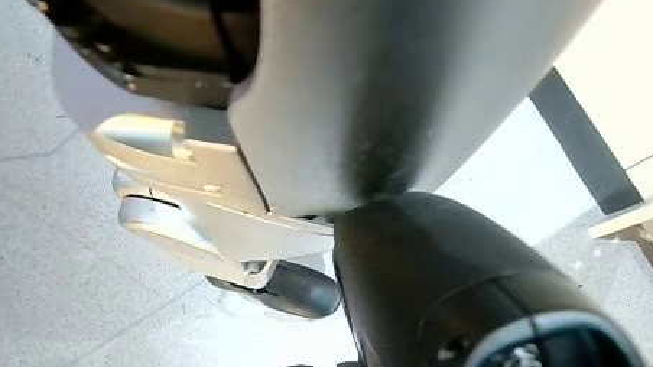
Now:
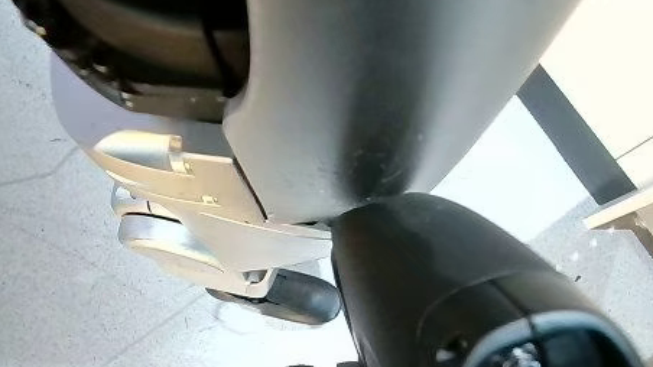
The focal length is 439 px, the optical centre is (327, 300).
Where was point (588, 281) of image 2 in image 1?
[590, 290]
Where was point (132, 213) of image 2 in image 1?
[133, 195]
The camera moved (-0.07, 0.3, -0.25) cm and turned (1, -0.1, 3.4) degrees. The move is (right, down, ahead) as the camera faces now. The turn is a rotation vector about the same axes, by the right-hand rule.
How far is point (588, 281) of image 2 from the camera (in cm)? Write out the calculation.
Match in image 1: (590, 290)
Lens distortion: small
With the camera's turn undone = (590, 290) rotated by (-1, 0.1, -3.4) degrees = (590, 282)
Disparity in x = 590 - 588 = 2 px, too small to triangulate
Estimated depth ≈ 80.8 cm
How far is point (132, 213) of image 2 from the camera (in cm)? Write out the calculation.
Match in image 1: (133, 195)
Lens distortion: small
With the camera's turn undone = (133, 195) rotated by (-1, 0.1, -3.4) degrees = (129, 215)
Disparity in x = 129 - 132 = -3 px, too small to triangulate
Estimated depth ≈ 27.8 cm
